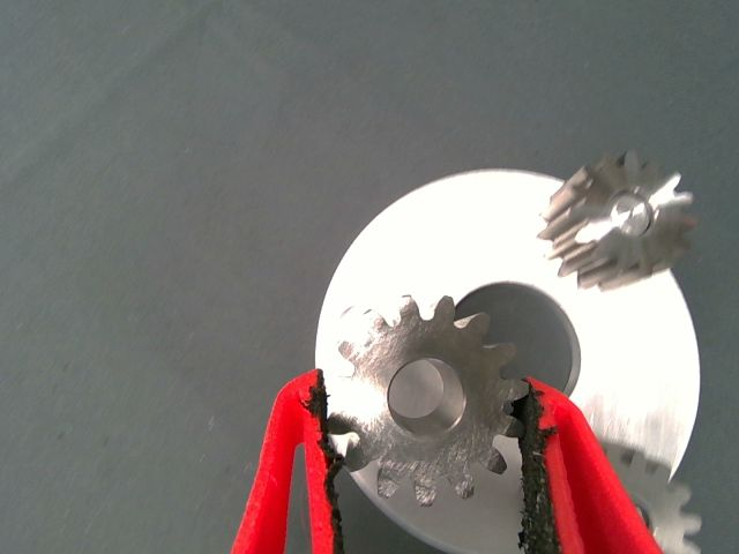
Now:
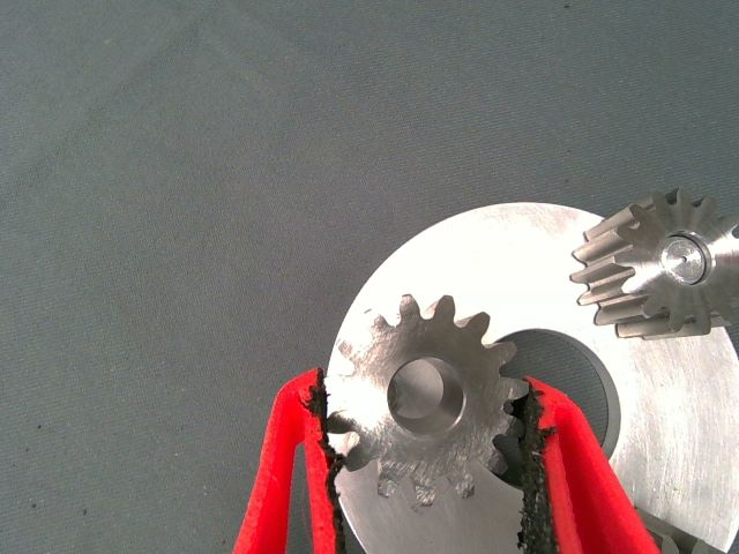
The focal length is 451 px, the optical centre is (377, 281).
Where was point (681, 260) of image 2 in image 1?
[628, 215]
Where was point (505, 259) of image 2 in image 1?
[479, 220]
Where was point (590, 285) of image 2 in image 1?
[555, 241]
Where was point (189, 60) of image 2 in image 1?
[198, 46]
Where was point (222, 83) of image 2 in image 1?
[227, 67]
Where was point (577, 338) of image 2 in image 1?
[544, 289]
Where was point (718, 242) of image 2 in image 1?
[659, 198]
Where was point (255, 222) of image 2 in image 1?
[257, 189]
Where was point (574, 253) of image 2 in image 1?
[541, 213]
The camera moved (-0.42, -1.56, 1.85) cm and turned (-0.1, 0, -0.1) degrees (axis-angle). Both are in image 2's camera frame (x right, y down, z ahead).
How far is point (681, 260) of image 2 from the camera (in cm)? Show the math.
Same point in image 1: (628, 215)
Lens distortion: small
Corrected for the turn = (628, 215) rotated by (0.1, 0, 0.1) degrees = (628, 215)
Parallax in x = 628 - 681 = -53 px
Pixels from centre = 628 - 377 = 251 px
Depth = (focal length · move right - pixels from centre · move ahead) / parallax = (451 · (-0.42) - 251 · 1.85) / (-53) = (-189.42 - 464.35) / (-53) = -653.77 / (-53) = 12.3 cm
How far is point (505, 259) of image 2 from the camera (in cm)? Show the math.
Same point in image 1: (479, 220)
Lens distortion: small
Corrected for the turn = (479, 220) rotated by (0.1, 0, 0.1) degrees = (479, 219)
Parallax in y = 219 - 259 = -40 px
Pixels from centre = 219 - 281 = -62 px
Depth = (focal length · move down - pixels from centre · move ahead) / parallax = (451 · (-1.56) - (-62) · 1.85) / (-40) = (-703.56 - (-114.7)) / (-40) = -588.86 / (-40) = 14.7 cm
